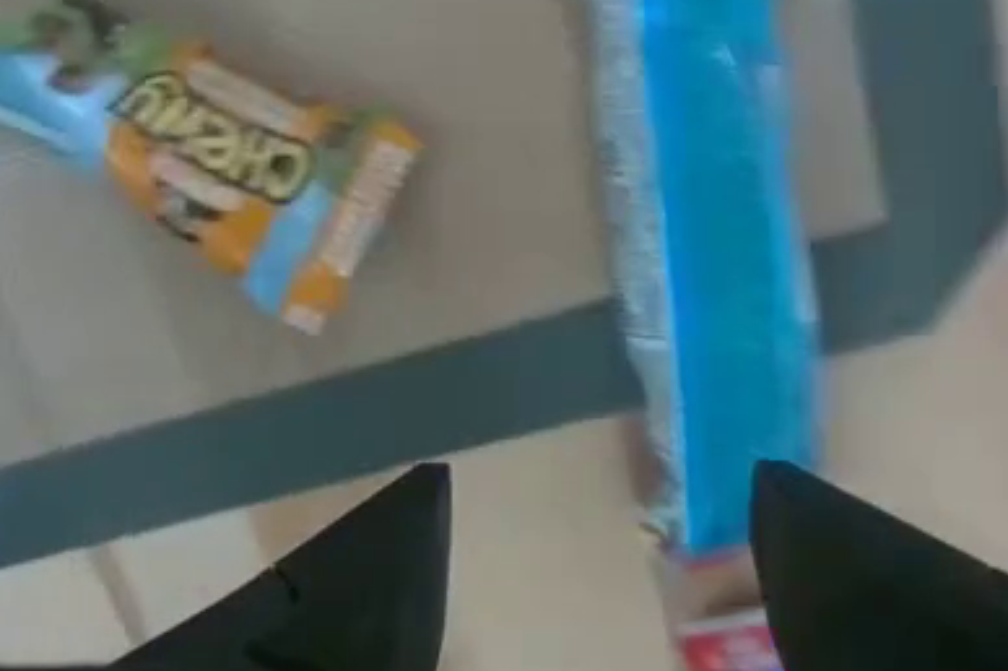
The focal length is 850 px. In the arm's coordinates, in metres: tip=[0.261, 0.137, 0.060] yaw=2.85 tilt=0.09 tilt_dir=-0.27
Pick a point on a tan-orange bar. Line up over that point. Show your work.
Tan-orange bar: pixel (79, 71)
Where the gripper would land: (606, 314)
Error right in the picture ≈ -0.095 m
Error up in the picture ≈ 0.049 m
Picture right, in the arm's axes = (cos(yaw), sin(yaw)) = (cos(2.85), sin(2.85)) = (-0.958, 0.287)
Picture up, in the arm's axes = (-sin(yaw), cos(yaw)) = (-0.287, -0.958)
Move = error right · picture right + error up · picture up = -0.095 · (-0.958, 0.287) + 0.049 · (-0.287, -0.958) = (0.077, -0.074) m
Goal = tip + move = (0.261, 0.137) + (0.077, -0.074) = (0.338, 0.063) m
Length of the move = √(0.077² + (-0.074)²) = 0.107 m
Lined up to begin with (within 0.02 m)? 0.107 ≥ 0.02, so no
